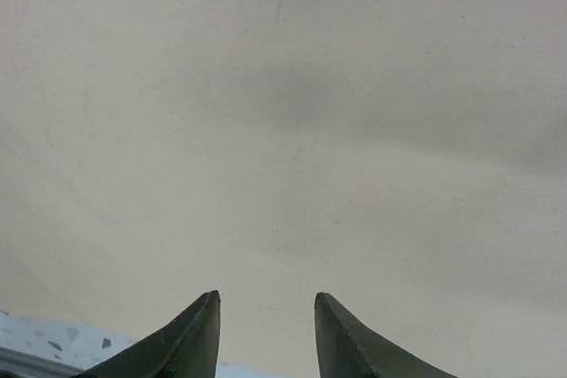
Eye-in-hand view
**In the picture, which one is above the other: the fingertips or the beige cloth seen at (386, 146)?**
The beige cloth seen at (386, 146) appears above the fingertips in the picture.

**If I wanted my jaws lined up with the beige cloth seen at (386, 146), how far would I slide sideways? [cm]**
From here, 6 cm to the right.

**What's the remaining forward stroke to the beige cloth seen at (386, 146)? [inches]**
Estimated 3 in.

